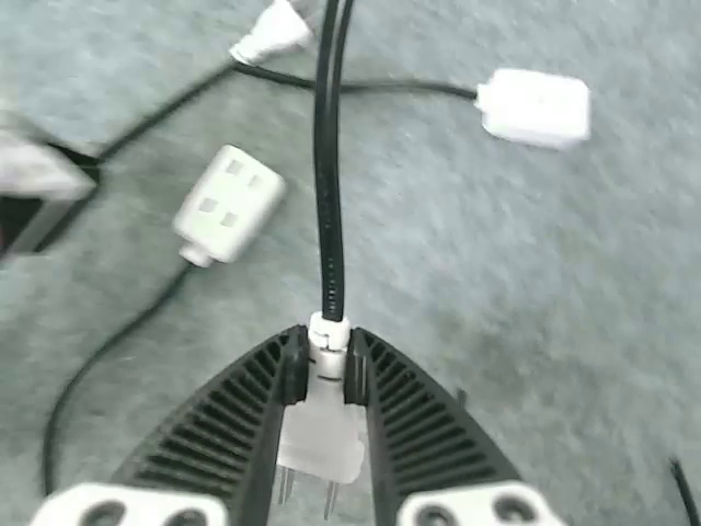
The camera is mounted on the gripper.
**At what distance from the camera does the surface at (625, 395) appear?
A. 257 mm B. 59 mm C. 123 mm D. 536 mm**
A. 257 mm

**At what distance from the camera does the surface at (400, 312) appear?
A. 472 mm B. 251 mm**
B. 251 mm

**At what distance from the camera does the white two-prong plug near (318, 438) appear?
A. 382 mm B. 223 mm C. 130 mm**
C. 130 mm

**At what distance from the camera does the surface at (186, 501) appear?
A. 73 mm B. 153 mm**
A. 73 mm

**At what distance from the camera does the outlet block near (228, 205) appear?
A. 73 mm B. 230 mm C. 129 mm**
B. 230 mm

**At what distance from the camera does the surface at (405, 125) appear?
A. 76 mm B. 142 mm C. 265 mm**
C. 265 mm

